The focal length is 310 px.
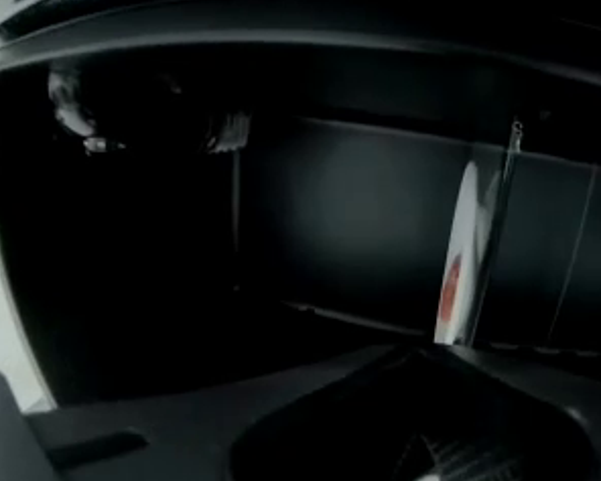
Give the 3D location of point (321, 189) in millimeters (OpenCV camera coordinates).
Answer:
(26, -64, 395)

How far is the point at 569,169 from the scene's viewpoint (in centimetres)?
25.2

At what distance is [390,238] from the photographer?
14.76 inches

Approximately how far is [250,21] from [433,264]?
0.350 m

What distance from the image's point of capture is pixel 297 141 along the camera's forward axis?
38.8 cm

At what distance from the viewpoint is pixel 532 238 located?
0.974ft

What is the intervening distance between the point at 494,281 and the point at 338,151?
0.850 ft

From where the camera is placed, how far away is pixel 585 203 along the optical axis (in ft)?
0.831

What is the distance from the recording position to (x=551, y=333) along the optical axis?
1.057 feet

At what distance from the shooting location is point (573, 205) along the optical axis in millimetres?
262

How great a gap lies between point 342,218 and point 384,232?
0.058 m

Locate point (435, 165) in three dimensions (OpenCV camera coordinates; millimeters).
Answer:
(151, -85, 320)

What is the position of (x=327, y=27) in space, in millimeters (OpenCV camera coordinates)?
(4, -53, 67)

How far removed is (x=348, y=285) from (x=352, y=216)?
0.099m

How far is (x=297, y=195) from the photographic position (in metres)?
0.414

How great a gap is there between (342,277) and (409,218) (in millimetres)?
126

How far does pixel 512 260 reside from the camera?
317 mm
